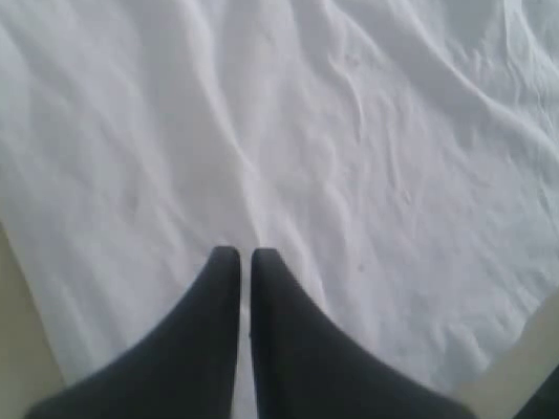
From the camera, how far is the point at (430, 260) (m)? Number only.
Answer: 0.303
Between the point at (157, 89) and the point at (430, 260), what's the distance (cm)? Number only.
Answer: 18.2
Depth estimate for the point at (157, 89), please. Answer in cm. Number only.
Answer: 21.6
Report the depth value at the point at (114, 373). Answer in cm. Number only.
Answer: 6.6
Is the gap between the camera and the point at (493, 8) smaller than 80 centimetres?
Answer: yep
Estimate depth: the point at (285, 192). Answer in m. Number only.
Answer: 0.250
